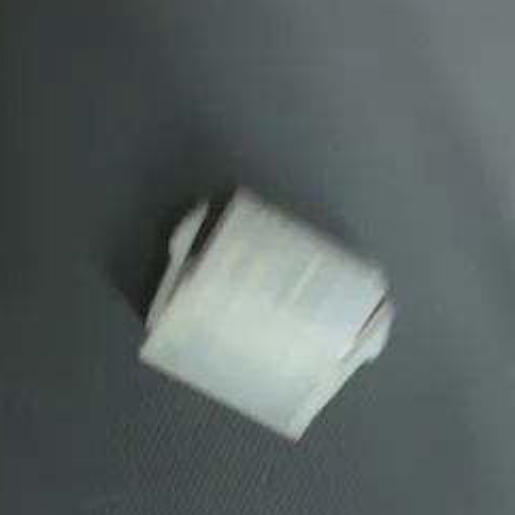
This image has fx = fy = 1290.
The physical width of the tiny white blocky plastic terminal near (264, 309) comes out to 3.0 cm.
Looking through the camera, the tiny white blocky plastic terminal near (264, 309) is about 16.4 cm away.
